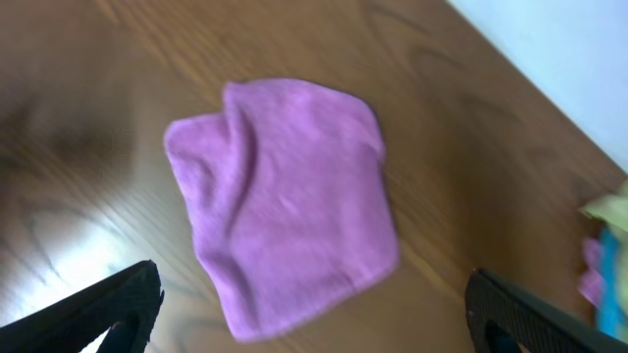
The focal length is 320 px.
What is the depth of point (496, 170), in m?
0.466
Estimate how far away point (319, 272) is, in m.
0.394
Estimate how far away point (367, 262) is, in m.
0.399
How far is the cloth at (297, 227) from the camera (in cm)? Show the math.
Physical span: about 29.0 cm
Edge pixels: (255, 81), (322, 311)
Span in pixels = sqrt((322 - 255)^2 + (311 - 81)^2) = 240 px
Distance from the camera = focal length * physical span / span in pixels = 320 * 29.0 / 240 = 38.7 cm
